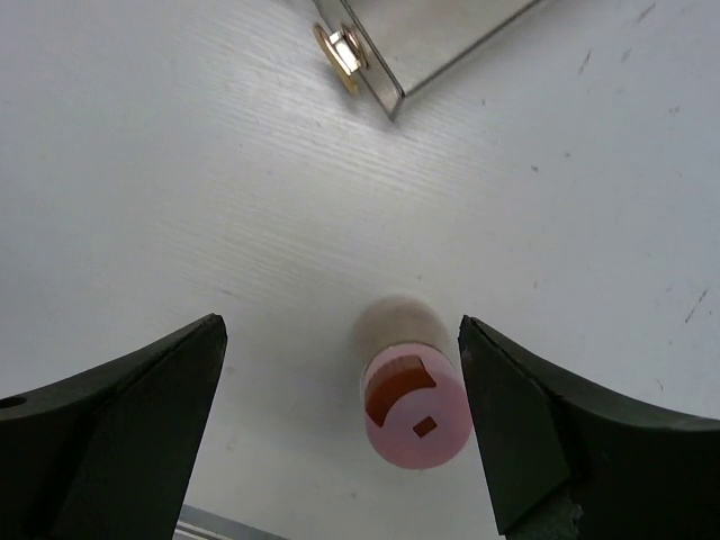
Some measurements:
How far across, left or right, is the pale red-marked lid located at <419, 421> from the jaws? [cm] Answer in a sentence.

I need to move sideways to line up with the pale red-marked lid located at <419, 421>, and the move is 3.1 cm right.

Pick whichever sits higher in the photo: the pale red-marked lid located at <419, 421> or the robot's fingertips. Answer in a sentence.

In the photo, the robot's fingertips appear higher than the pale red-marked lid located at <419, 421>.

